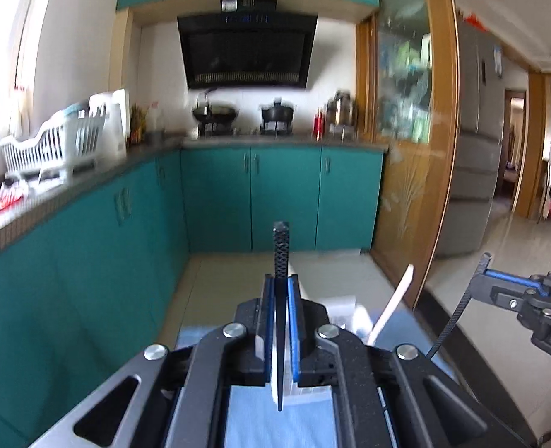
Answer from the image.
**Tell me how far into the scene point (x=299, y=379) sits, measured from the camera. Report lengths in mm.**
67 mm

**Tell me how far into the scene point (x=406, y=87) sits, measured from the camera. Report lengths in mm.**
1204 mm

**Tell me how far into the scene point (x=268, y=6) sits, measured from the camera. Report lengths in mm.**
1255 mm

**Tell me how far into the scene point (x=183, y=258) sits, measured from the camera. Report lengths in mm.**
1502 mm

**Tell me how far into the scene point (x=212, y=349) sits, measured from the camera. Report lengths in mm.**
69 mm

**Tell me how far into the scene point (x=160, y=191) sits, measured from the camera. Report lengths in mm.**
1122 mm

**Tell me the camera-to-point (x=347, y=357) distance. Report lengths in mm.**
66 mm

